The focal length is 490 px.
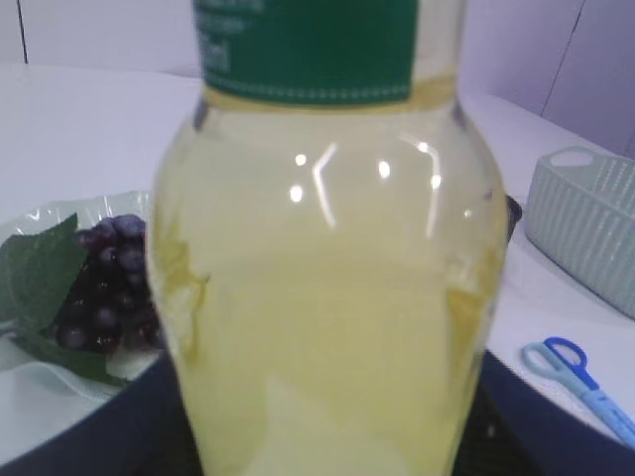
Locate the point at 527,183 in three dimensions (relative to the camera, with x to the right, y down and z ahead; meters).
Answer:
(0.303, -0.055, 0.709)

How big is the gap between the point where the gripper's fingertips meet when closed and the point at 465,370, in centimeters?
3.9

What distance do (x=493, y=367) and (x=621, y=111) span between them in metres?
1.431

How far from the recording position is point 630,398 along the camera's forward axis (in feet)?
1.194

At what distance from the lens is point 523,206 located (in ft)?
2.099

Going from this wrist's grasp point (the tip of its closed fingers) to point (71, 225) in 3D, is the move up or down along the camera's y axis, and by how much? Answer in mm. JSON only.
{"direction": "up", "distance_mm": 29}

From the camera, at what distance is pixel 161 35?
36.21 inches

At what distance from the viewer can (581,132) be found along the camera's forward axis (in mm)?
1281

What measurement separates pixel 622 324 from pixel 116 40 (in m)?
0.902

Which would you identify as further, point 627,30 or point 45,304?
point 627,30

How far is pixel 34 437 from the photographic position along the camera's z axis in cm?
27.6

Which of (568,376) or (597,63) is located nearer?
(568,376)

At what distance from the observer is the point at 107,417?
7.6cm

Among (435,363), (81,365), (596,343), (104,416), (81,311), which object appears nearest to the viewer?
(104,416)

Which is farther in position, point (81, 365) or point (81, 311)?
point (81, 311)

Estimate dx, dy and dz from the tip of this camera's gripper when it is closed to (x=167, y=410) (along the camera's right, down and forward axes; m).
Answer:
(-0.026, -0.002, -0.042)

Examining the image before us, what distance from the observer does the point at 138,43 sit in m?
0.918

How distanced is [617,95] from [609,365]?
1087mm

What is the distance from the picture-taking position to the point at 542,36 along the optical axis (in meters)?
1.124

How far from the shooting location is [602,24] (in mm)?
1133

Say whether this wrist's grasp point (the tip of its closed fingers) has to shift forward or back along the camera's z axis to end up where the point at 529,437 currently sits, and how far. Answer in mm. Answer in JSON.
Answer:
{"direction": "back", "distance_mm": 51}

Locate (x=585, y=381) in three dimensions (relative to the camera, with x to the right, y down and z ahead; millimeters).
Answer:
(198, 118, 365)

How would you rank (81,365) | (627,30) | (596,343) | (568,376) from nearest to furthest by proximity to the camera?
(81,365), (568,376), (596,343), (627,30)

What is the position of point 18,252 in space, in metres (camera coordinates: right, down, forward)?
(-0.189, 0.019, 0.311)

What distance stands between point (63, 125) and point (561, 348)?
647 millimetres

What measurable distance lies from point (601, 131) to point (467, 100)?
46.0 cm

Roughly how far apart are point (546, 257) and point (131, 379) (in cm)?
42.9
